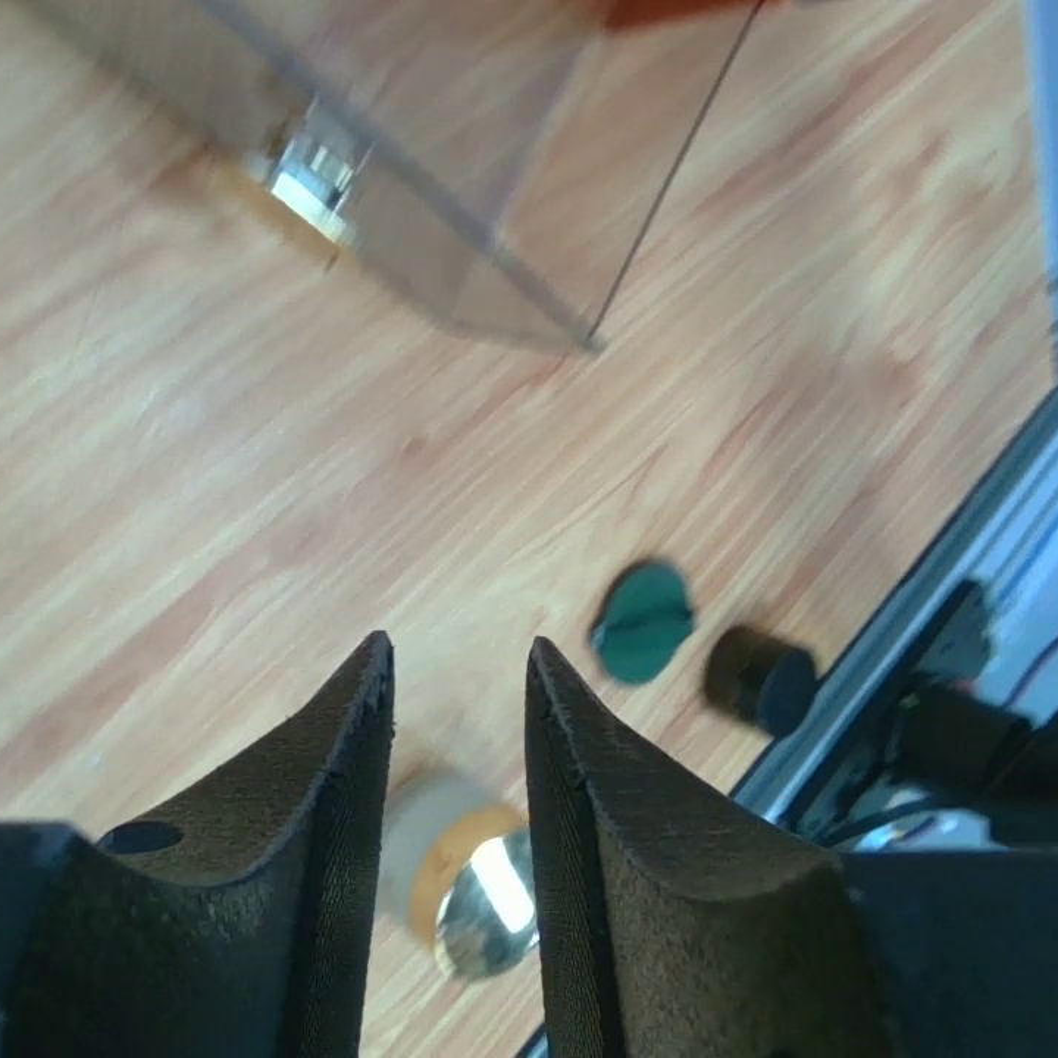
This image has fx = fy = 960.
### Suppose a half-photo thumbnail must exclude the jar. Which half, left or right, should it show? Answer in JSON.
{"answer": "left"}

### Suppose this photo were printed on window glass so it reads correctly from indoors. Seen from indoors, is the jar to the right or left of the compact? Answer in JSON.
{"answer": "right"}

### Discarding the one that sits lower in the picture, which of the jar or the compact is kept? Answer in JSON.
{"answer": "the jar"}

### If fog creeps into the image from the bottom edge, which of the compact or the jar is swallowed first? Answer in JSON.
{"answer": "the compact"}

